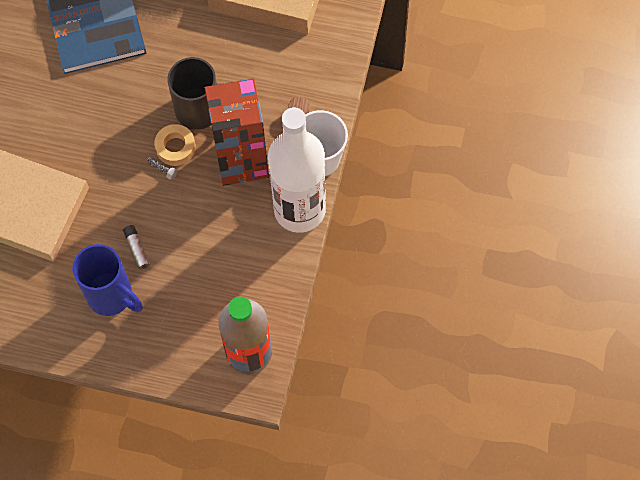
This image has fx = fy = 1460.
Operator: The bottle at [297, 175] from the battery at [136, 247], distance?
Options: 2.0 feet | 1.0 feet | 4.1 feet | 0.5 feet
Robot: 1.0 feet
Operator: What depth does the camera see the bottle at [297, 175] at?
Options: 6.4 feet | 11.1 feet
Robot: 6.4 feet
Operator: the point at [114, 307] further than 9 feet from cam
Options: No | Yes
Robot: No
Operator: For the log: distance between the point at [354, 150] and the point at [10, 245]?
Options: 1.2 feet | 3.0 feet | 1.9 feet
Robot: 3.0 feet
